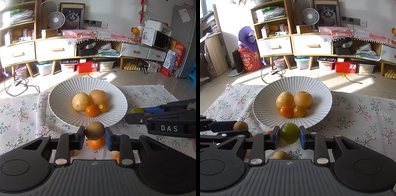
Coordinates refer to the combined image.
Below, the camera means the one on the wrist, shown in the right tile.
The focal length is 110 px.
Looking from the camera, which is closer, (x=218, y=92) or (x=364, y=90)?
(x=364, y=90)

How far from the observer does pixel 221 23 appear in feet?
3.725

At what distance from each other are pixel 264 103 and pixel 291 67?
1.022 m

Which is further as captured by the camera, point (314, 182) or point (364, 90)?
point (364, 90)

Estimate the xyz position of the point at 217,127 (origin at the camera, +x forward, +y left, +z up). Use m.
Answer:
(0.140, 0.128, -0.047)

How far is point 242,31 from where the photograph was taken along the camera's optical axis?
989 millimetres

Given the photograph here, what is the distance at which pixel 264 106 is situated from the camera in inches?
11.70

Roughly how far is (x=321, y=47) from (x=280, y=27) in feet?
1.654

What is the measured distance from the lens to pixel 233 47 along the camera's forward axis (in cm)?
141.2

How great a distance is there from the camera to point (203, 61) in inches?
50.29

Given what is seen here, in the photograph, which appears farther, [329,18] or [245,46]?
[245,46]

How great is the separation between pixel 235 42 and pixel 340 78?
154.8 centimetres

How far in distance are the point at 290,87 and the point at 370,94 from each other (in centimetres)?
79.1

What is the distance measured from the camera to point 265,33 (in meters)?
0.992

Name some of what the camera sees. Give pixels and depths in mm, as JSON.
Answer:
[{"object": "green fruit", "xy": [289, 132], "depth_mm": 127}]

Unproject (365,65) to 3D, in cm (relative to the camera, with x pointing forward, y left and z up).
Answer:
(99.9, -71.9, 34.7)

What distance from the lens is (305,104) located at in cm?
27.4

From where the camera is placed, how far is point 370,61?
3.119 feet
